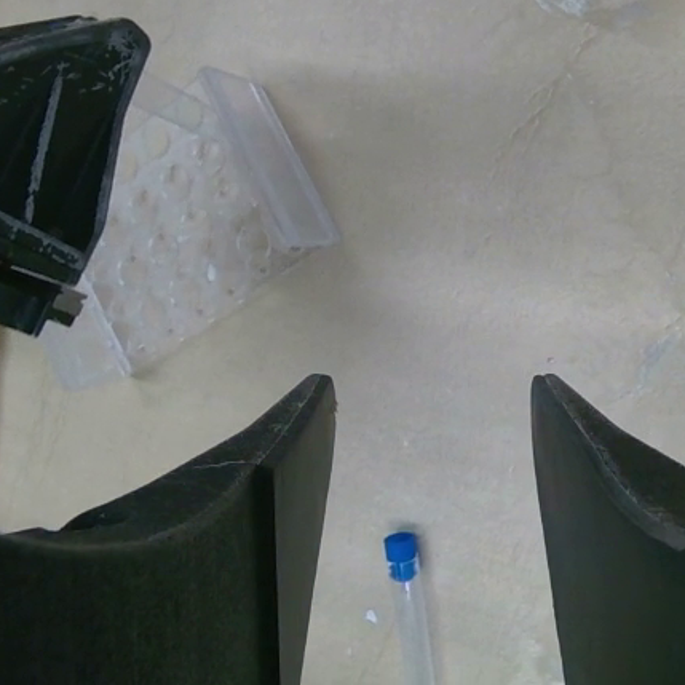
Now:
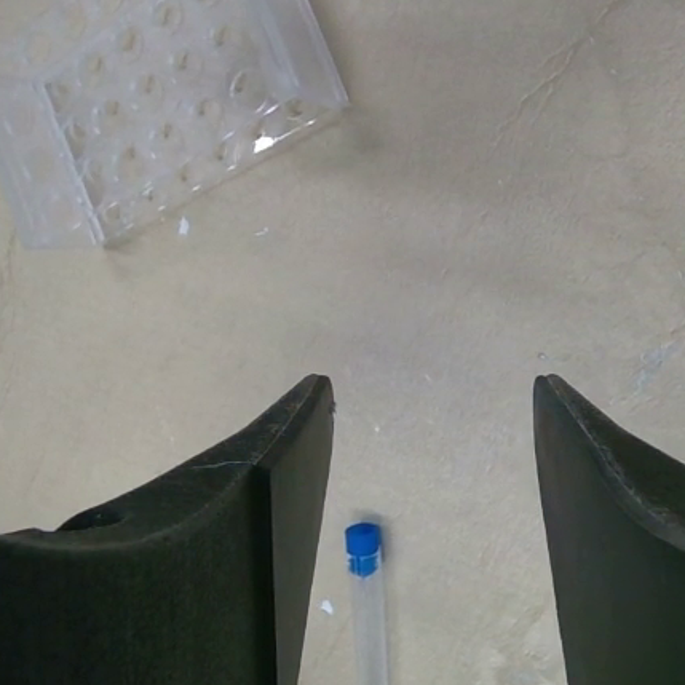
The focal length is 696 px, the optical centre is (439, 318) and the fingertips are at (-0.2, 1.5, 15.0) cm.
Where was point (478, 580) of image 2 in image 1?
[511, 576]
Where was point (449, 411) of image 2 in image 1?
[471, 419]
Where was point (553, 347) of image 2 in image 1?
[560, 351]
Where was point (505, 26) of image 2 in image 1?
[491, 70]
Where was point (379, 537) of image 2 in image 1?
[415, 544]
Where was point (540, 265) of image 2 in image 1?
[542, 279]
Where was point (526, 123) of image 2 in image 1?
[517, 153]
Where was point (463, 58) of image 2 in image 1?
[457, 101]
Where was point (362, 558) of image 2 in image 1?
[402, 565]
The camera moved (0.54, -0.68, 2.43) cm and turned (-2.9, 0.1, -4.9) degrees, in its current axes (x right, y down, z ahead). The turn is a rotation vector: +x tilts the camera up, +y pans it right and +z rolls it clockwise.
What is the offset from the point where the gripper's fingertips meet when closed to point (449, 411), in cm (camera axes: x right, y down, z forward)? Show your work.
Same point in image 1: (471, 419)
Lens distortion: small
Without the rotation = (471, 419) rotated by (2.9, -0.1, 4.9) degrees = (462, 386)
Shift in y = 386 - 411 = -25 px
Pixels from centre = 386 - 318 = 68 px
Depth = (focal length × move down - pixels from centre × move ahead) / shift = (696 × (-0.68) - 68 × 2.43) / (-25) = (-473.28 - 165.24) / (-25) = -638.52 / (-25) = 25.5 cm
Right of the camera = (x - centre x) × depth / focal length = (449 - 439) × 25.5 / 696 = 0.4 cm
Down from the camera = (y - centre y) × depth / focal length = (411 - 318) × 25.5 / 696 = 3.4 cm
From the fingertips = (right, down, depth) - fingertips = (0.4, 3.4, 25.5) - (-0.2, 1.5, 15.0) = (0.6, 1.9, 10.5) cm
Between the fingers? no
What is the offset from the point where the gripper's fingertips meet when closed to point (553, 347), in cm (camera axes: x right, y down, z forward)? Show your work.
Same point in image 1: (560, 351)
Lens distortion: small
Without the rotation = (560, 351) rotated by (2.9, -0.1, 4.9) degrees = (557, 326)
Shift in y = 326 - 347 = -21 px
Pixels from centre = 326 - 318 = 8 px
Depth = (focal length × move down - pixels from centre × move ahead) / shift = (696 × (-0.68) - 8 × 2.43) / (-21) = (-473.28 - 19.44) / (-21) = -492.72 / (-21) = 23.5 cm
Right of the camera = (x - centre x) × depth / focal length = (553 - 439) × 23.5 / 696 = 3.8 cm
Down from the camera = (y - centre y) × depth / focal length = (347 - 318) × 23.5 / 696 = 1.0 cm
From the fingertips = (right, down, depth) - fingertips = (3.8, 1.0, 23.5) - (-0.2, 1.5, 15.0) = (4.0, -0.5, 8.5) cm
Between the fingers? no
